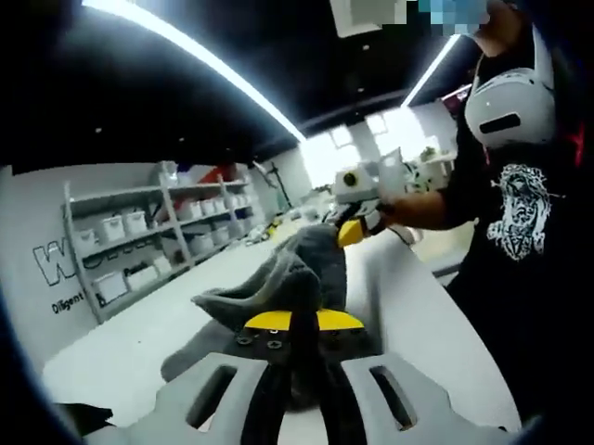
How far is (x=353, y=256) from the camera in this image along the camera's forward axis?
0.418 m

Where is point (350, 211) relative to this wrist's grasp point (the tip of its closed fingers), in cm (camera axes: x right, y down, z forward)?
(8.8, -6.8, 20.6)

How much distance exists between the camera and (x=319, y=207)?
1.180m

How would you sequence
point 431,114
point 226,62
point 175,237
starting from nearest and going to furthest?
1. point 226,62
2. point 175,237
3. point 431,114

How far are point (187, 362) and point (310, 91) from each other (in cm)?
430.2

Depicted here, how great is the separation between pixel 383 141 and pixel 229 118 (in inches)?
169.65

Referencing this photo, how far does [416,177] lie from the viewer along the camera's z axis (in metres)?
3.912

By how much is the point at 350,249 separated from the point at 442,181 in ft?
16.011

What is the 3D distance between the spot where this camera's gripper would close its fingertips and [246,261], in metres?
0.717

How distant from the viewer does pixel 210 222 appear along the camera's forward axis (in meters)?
3.991

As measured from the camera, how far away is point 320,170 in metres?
6.002

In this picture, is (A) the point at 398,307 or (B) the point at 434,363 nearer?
(B) the point at 434,363

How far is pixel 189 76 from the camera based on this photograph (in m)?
1.741

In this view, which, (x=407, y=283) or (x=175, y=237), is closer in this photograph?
(x=407, y=283)

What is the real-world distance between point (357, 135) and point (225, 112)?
4.080 meters

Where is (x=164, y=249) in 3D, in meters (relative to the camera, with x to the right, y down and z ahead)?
(-2.172, 0.447, 2.604)

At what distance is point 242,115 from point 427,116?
17.516ft

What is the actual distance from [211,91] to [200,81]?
1.077ft

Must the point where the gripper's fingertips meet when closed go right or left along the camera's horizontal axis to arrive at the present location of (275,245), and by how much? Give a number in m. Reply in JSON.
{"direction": "left", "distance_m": 0.117}

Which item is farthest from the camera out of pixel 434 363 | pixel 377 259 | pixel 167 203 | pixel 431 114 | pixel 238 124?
pixel 431 114

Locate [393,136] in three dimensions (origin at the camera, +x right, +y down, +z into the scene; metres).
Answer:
(2.804, -2.551, 5.030)

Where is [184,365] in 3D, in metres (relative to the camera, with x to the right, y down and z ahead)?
(-0.145, 0.180, 0.165)

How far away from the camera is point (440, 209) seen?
0.382m

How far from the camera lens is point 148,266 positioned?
219.3 cm

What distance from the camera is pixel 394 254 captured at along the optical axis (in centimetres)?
33.6

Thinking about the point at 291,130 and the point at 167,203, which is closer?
the point at 167,203

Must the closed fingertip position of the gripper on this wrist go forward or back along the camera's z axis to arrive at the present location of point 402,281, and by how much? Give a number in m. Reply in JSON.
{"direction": "forward", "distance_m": 0.118}
